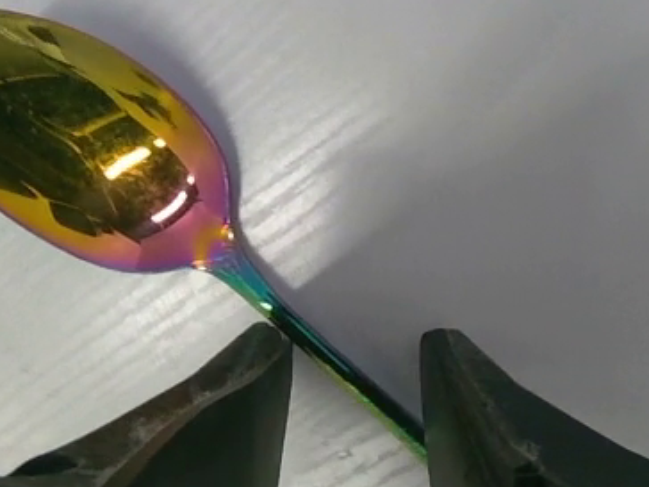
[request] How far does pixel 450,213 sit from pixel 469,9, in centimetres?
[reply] It's about 4.2 cm.
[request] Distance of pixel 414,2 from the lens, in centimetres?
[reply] About 14.2 cm from the camera.
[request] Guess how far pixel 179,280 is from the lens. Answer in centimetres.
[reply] 16.2 cm or so.
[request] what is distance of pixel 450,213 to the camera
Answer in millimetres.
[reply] Estimated at 148 mm.
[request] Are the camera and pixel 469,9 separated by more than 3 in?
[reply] yes
